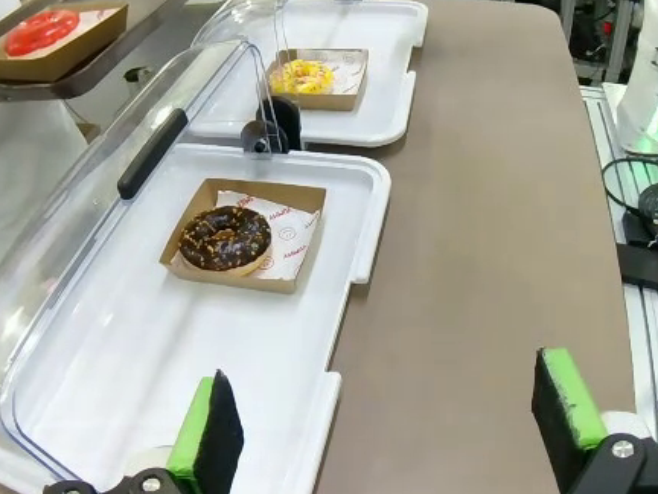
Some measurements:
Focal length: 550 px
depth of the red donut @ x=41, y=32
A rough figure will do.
The camera is separated from the red donut @ x=41, y=32 by 48 cm.

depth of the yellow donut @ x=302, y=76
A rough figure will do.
The camera is separated from the yellow donut @ x=302, y=76 by 75 cm.

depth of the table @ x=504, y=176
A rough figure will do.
The camera is separated from the table @ x=504, y=176 by 63 cm.

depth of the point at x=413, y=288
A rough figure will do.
The camera is separated from the point at x=413, y=288 by 52 cm.

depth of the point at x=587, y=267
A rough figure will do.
The camera is separated from the point at x=587, y=267 by 52 cm.

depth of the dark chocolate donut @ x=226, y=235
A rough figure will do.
The camera is separated from the dark chocolate donut @ x=226, y=235 by 54 cm.

